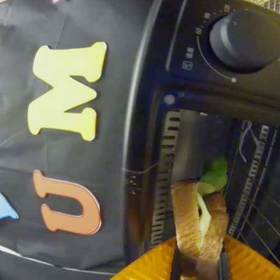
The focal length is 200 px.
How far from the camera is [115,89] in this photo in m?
0.63

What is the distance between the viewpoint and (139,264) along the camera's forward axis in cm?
8.9

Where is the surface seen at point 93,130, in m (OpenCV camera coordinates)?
(-0.160, -0.040, 0.676)

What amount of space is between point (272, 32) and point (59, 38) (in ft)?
2.53

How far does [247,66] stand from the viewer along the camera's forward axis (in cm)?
8.0

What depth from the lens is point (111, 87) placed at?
0.63 metres

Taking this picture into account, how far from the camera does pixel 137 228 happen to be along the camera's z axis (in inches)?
4.44

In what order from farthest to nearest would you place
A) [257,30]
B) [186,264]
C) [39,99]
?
[39,99], [186,264], [257,30]

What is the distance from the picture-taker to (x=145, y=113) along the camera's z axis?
9.3 cm

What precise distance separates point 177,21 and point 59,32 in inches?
29.62

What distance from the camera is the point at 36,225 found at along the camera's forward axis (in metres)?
0.81

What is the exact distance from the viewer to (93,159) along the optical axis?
2.286ft

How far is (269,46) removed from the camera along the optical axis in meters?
0.07

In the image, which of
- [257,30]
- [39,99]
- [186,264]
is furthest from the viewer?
[39,99]

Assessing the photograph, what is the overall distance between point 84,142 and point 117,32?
0.44 meters

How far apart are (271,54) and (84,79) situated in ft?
2.15

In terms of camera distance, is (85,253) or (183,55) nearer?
(183,55)

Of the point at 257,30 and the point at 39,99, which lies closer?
the point at 257,30

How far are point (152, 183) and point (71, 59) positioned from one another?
68.9cm

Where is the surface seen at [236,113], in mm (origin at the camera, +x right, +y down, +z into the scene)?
(49, -17, 96)

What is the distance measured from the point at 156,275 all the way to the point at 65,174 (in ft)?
2.36

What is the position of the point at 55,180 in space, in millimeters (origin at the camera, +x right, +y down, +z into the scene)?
(-345, 170, 741)

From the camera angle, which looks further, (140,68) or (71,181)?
(71,181)
